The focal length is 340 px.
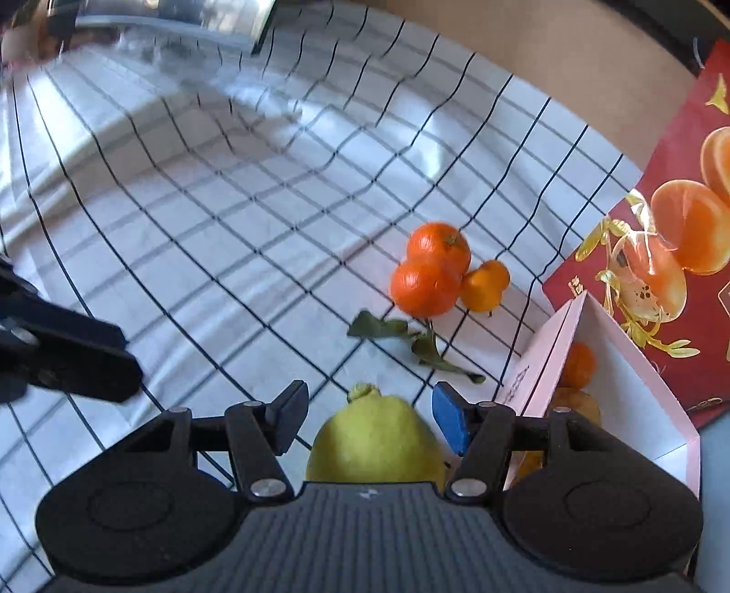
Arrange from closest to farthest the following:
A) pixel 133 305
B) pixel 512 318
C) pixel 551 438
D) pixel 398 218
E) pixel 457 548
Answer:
pixel 457 548 → pixel 551 438 → pixel 133 305 → pixel 512 318 → pixel 398 218

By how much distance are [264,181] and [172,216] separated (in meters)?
0.090

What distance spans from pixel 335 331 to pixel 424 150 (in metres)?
0.202

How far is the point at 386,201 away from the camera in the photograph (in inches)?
12.36

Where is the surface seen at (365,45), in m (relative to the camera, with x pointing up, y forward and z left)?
(0.308, 0.316, 0.004)

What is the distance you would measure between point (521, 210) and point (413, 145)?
124 millimetres

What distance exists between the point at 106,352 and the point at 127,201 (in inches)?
7.54

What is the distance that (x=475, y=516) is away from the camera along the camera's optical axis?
0.048 m

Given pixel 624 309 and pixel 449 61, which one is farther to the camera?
pixel 449 61

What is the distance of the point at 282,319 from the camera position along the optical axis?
0.650ft

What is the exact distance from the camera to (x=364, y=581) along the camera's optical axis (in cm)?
3.5

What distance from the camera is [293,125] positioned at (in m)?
0.314

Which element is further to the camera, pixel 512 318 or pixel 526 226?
pixel 526 226

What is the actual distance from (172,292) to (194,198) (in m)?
0.096

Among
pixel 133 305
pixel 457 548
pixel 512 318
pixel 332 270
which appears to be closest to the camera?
pixel 457 548

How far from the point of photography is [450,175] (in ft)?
0.976

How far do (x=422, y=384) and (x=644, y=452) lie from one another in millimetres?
244

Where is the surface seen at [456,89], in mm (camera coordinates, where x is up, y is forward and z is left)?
(238, 310, -95)

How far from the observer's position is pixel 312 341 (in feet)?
0.645

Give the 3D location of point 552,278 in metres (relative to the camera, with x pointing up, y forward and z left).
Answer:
(0.028, 0.308, -0.185)

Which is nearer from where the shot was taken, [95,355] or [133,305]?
[95,355]

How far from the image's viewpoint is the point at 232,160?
27.7 centimetres

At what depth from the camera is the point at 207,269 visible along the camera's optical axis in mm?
200
